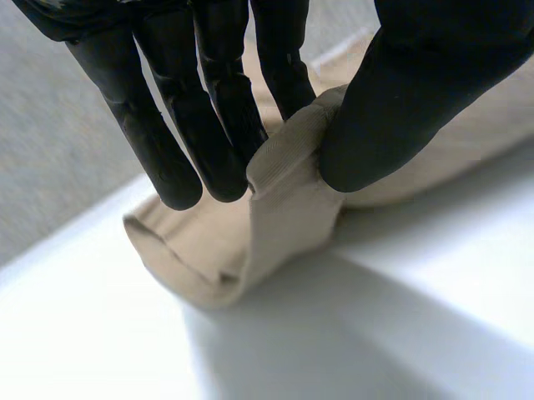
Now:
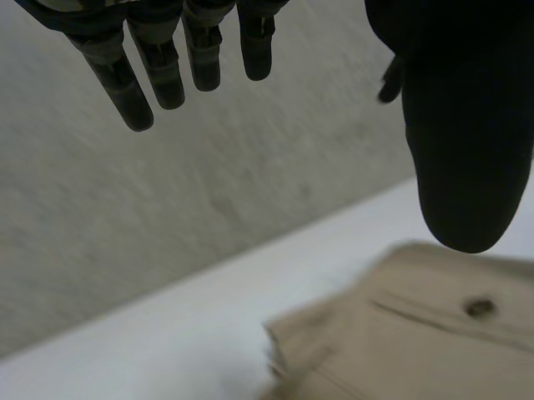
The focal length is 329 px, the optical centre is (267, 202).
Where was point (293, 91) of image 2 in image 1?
out of view
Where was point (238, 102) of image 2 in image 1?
out of view
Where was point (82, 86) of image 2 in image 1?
out of view
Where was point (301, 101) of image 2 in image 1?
out of view
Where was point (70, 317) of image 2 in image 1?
[73, 207]
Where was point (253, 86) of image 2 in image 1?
out of view
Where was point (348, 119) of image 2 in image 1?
out of view
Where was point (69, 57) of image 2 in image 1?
out of view
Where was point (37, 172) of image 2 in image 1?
out of view
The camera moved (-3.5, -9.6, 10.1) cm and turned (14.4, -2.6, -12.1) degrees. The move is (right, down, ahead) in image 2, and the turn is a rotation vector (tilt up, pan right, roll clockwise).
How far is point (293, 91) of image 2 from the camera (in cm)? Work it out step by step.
Same point in image 1: out of view, so can't triangulate
Depth by eye ≈ 67.1 cm
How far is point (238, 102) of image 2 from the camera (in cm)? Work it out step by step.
Same point in image 1: out of view, so can't triangulate
Depth by eye ≈ 62.2 cm
